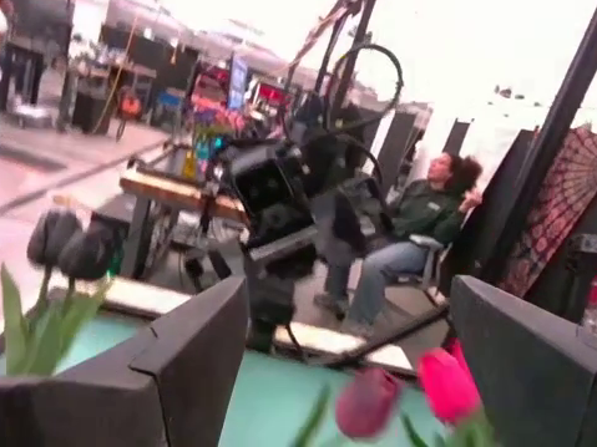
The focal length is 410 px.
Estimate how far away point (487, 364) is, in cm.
8.8
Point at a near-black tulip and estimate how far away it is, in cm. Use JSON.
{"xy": [59, 224], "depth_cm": 29.9}
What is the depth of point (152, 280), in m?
2.228
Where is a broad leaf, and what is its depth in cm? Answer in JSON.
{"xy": [11, 296], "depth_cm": 29.4}
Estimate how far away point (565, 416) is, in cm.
6.6
